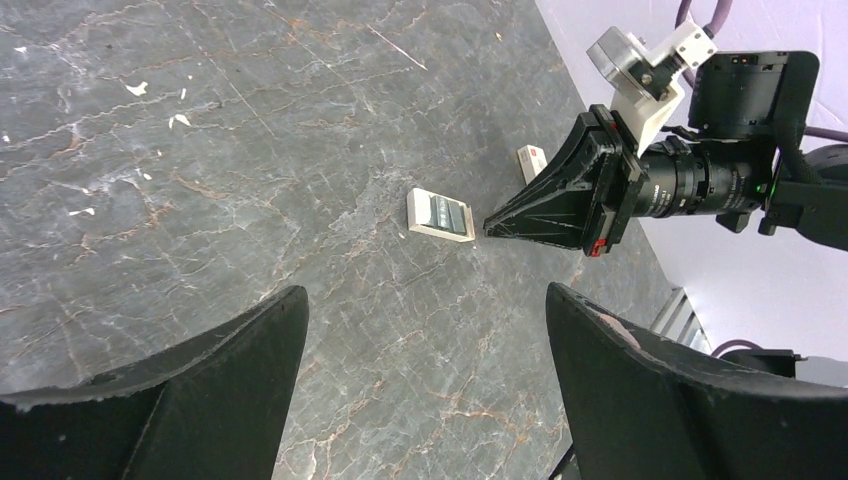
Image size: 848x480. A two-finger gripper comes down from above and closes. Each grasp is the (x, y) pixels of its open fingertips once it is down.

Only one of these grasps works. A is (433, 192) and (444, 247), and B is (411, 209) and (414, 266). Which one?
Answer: A

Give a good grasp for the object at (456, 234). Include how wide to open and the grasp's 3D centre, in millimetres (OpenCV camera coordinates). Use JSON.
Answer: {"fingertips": [[434, 189], [440, 249]], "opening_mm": 53, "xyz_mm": [5, -18, 352]}

